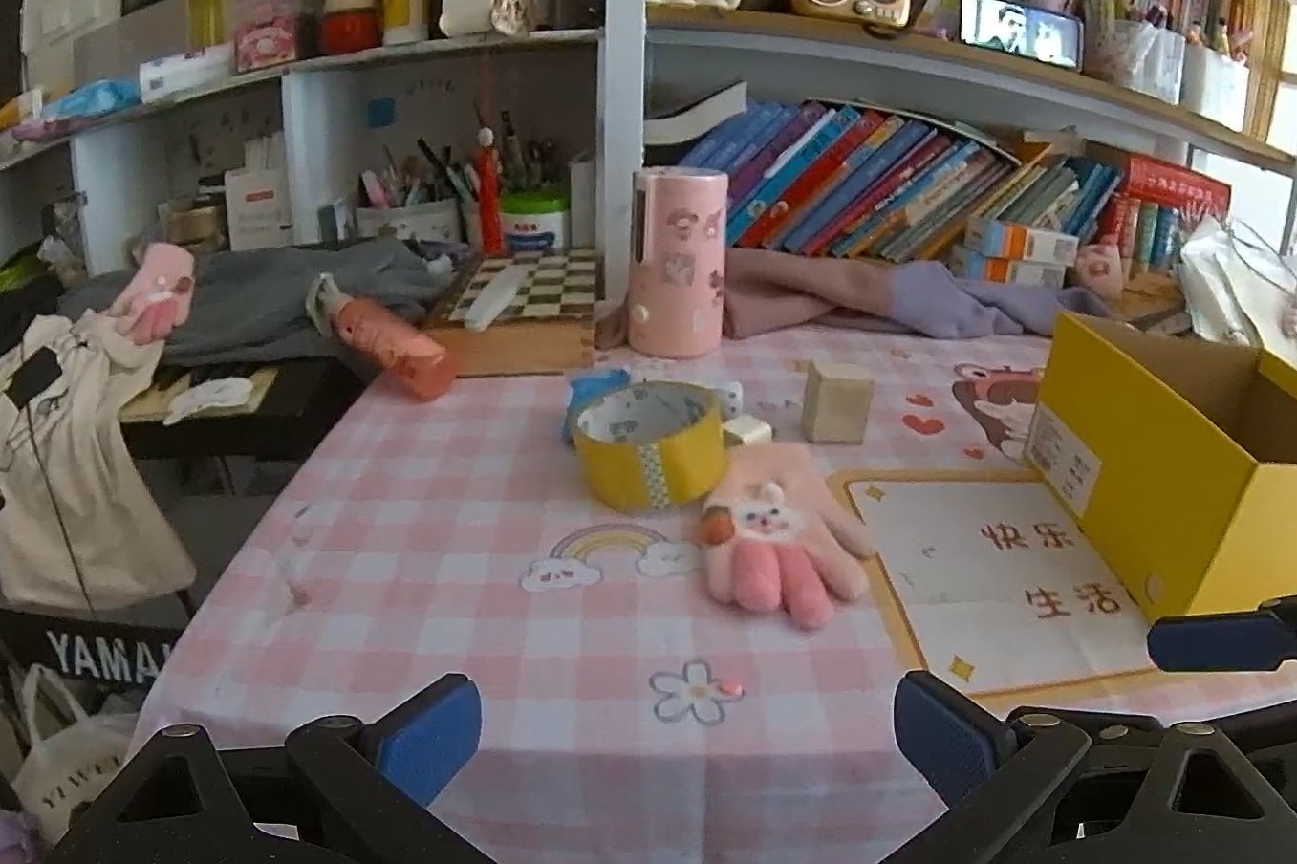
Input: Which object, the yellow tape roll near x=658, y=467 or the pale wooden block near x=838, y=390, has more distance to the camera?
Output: the pale wooden block
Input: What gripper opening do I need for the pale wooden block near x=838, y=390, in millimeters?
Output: approximately 47 mm
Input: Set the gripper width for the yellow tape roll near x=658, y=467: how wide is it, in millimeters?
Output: approximately 82 mm
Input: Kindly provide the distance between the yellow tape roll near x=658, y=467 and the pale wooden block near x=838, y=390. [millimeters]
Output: approximately 156 mm
